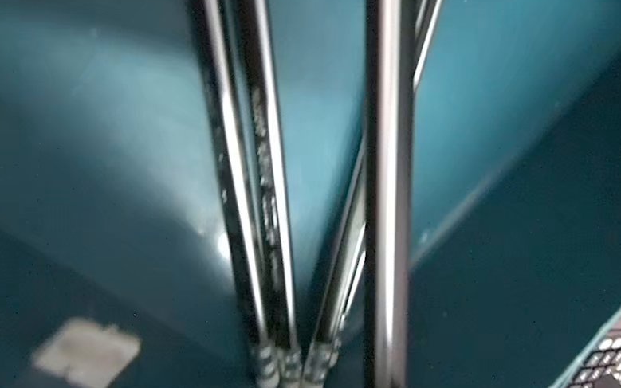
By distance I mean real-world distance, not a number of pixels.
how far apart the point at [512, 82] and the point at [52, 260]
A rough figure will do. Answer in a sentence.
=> They're about 134 mm apart.
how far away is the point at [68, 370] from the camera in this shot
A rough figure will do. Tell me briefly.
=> Roughly 110 mm from the viewpoint.
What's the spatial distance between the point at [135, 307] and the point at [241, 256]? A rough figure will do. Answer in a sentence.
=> They're about 28 mm apart.
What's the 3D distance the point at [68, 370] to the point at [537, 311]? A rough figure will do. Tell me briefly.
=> Estimated: 116 mm.
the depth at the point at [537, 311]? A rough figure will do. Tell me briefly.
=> Looks like 151 mm.
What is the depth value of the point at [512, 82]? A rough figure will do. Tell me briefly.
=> 163 mm from the camera.
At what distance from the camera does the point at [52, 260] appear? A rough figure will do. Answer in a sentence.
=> Its depth is about 133 mm.
